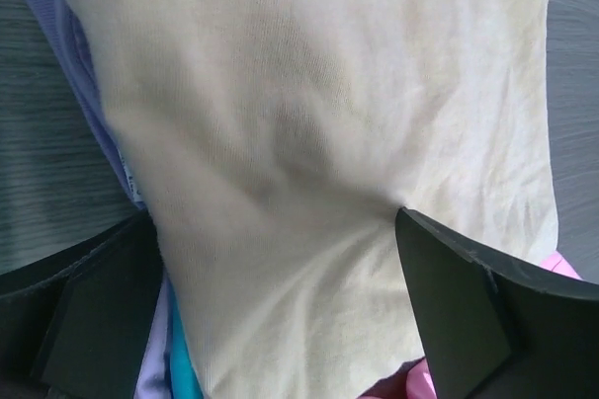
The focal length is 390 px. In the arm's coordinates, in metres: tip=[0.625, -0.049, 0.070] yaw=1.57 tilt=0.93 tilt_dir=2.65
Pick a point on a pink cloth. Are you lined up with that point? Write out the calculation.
Pink cloth: at (417, 379)
Where the gripper would land if it went straight down: (283, 211)
Gap right in the picture: about 0.129 m
Gap up in the picture: about -0.139 m
Picture right, in the arm's axes = (cos(yaw), sin(yaw)) = (cos(1.57), sin(1.57)) = (0.001, 1.000)
Picture up, in the arm's axes = (-sin(yaw), cos(yaw)) = (-1.000, 0.001)
Move = gap right * picture right + gap up * picture up = 0.129 * (0.001, 1.000) + (-0.139) * (-1.000, 0.001) = (0.139, 0.129) m
Goal = tip + move = (0.625, -0.049) + (0.139, 0.129) = (0.764, 0.080) m
Distance to move = sqrt(0.139^2 + 0.129^2) = 0.190 m
Lined up (within 0.02 m)? 0.190 >= 0.02, so no
